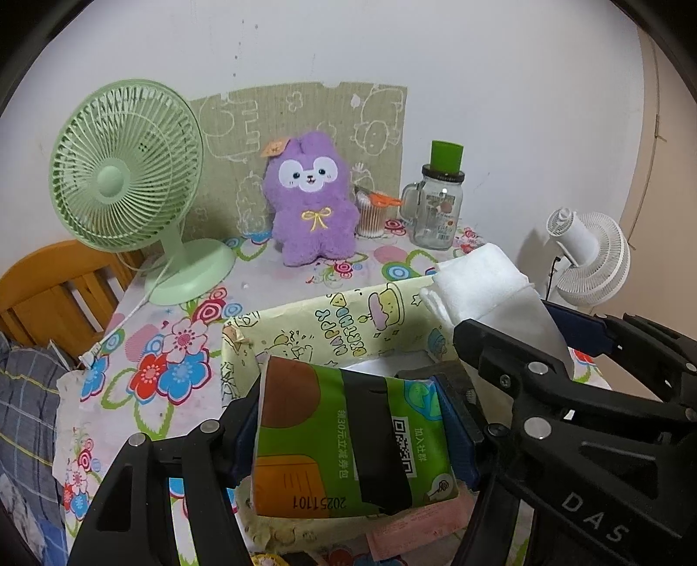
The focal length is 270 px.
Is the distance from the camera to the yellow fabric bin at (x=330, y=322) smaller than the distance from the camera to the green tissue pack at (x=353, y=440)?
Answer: no
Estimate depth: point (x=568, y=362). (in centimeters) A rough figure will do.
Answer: Close to 10 cm.
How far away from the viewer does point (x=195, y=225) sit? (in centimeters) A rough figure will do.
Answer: I'd estimate 45 cm.
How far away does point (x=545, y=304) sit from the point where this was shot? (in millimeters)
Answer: Somewhere near 114 mm.
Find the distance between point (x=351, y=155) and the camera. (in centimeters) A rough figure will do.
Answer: Approximately 44 cm.
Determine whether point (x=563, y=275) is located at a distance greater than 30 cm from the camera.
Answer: yes
